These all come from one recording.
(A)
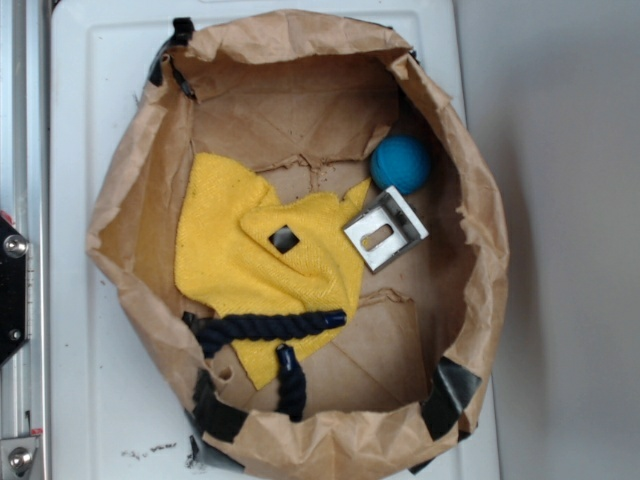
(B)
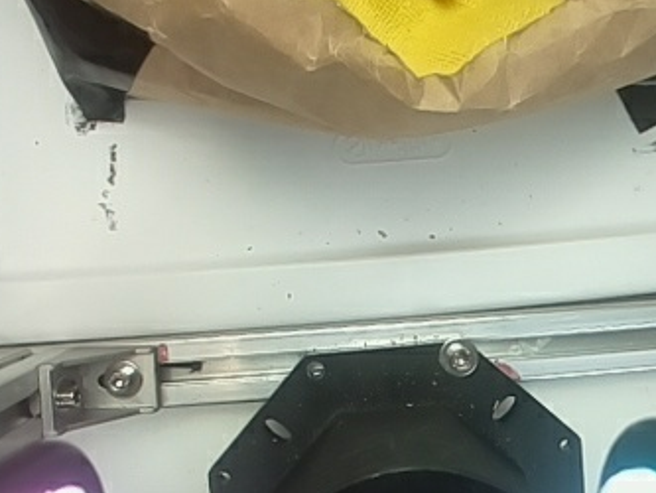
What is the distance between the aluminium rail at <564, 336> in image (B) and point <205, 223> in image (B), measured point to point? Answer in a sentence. In the real scene, the aluminium rail at <564, 336> in image (B) and point <205, 223> in image (B) are separated by 16 cm, point to point.
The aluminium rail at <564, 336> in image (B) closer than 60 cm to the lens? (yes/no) Yes.
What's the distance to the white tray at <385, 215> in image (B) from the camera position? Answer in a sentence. From the lens, the white tray at <385, 215> in image (B) is about 27 cm away.
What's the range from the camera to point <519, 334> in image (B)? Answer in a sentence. The estimated depth of point <519, 334> in image (B) from the camera is 27 cm.
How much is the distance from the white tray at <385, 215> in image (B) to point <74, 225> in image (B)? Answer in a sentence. In the real scene, the white tray at <385, 215> in image (B) and point <74, 225> in image (B) are separated by 13 cm, point to point.
